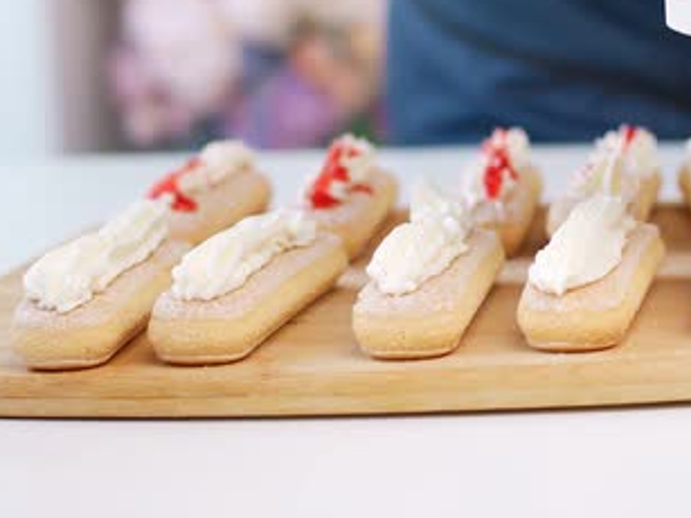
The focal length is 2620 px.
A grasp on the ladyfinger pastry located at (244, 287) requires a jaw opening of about 26 mm.
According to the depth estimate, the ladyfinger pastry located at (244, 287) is 607 mm from the camera.
